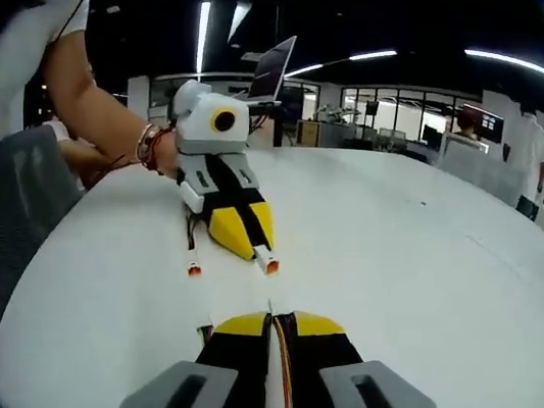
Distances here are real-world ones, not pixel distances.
Straight-line distance, the point at [177, 218] to the point at [302, 232]: 6 inches.
Straight-line distance, the point at [340, 62] to the point at [204, 264]: 243 inches.
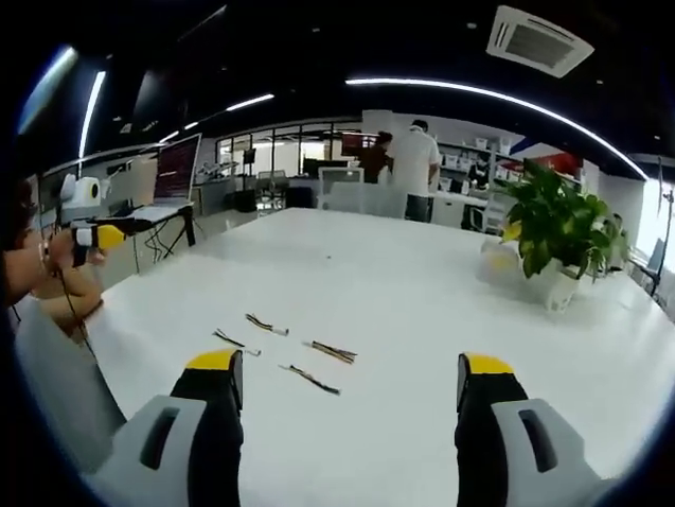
Straight-line distance, the point at [501, 296] to the point at [358, 232]: 22 inches.
Straight-line distance, the point at [382, 213] to the point at [514, 275]: 32 inches.
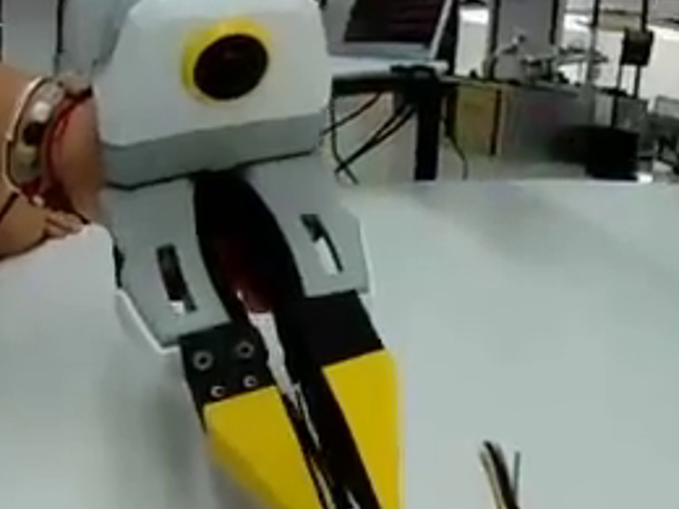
Straight-line distance, the point at [338, 374] to the point at [306, 217]: 2 inches.
Straight-line distance, the point at [581, 147] to the point at [275, 6]: 208 inches.
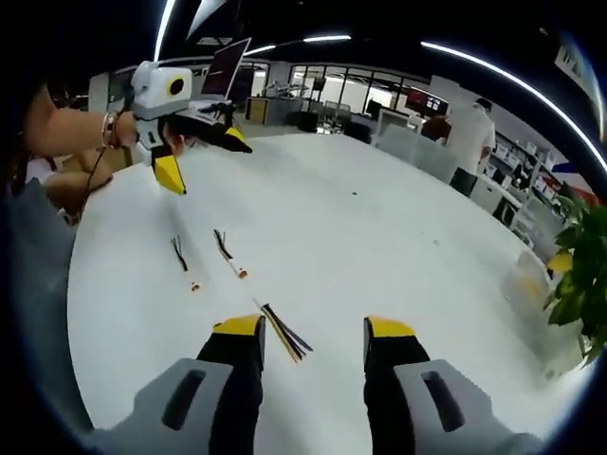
Straight-line distance, the point at [258, 312] to the point at [267, 381]: 3 inches.
Straight-line distance, the point at [205, 84] to the point at [298, 112]: 185 inches.
